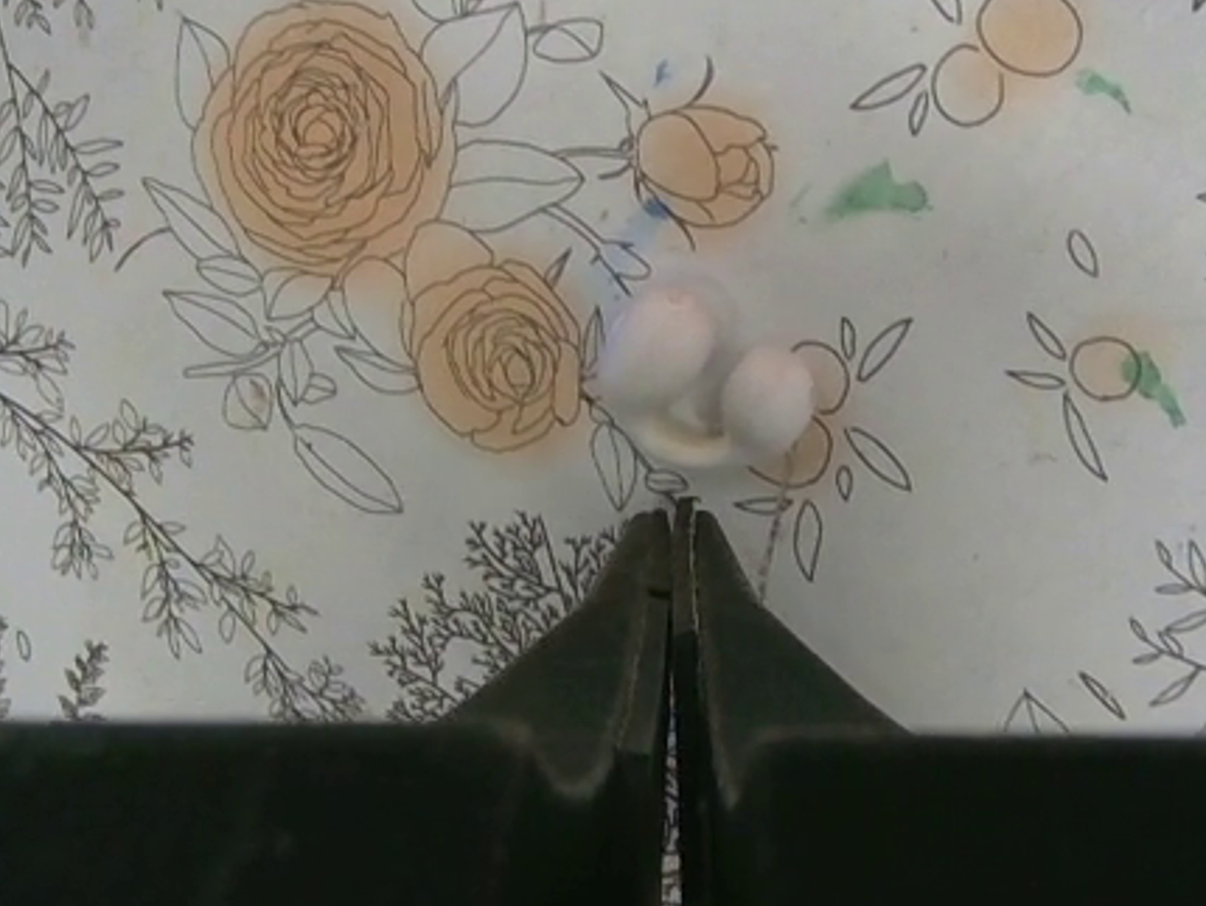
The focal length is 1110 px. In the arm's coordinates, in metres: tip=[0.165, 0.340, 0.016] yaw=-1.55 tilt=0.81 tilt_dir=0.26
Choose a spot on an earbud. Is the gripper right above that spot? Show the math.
Earbud: at (699, 405)
Spot straight below the gripper: (683, 531)
Gap right in the picture ≈ 0.002 m
Gap up in the picture ≈ 0.018 m
Picture right, in the arm's axes = (cos(yaw), sin(yaw)) = (cos(-1.55), sin(-1.55)) = (0.021, -1.000)
Picture up, in the arm's axes = (-sin(yaw), cos(yaw)) = (1.000, 0.021)
Move = gap right × picture right + gap up × picture up = 0.002 × (0.021, -1.000) + 0.018 × (1.000, 0.021) = (0.018, -0.002) m
New position = tip + move = (0.165, 0.340) + (0.018, -0.002) = (0.183, 0.338) m
Distance to move = √(0.018² + (-0.002)²) = 0.018 m
Lined up (within 0.02 m)? 0.018 < 0.02, so yes
